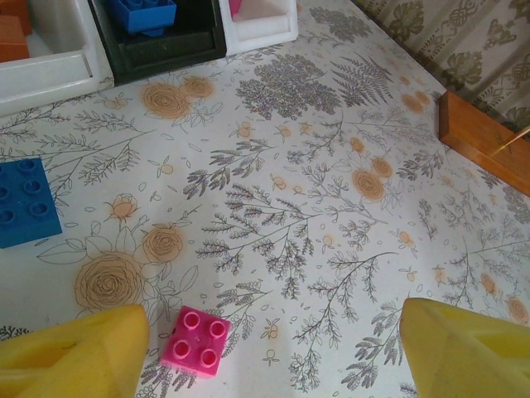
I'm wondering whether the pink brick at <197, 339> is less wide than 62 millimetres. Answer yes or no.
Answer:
yes
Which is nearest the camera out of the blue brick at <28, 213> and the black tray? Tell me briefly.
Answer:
The nearer one is the blue brick.
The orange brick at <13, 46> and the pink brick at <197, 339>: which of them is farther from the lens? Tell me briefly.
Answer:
My answer is the orange brick.
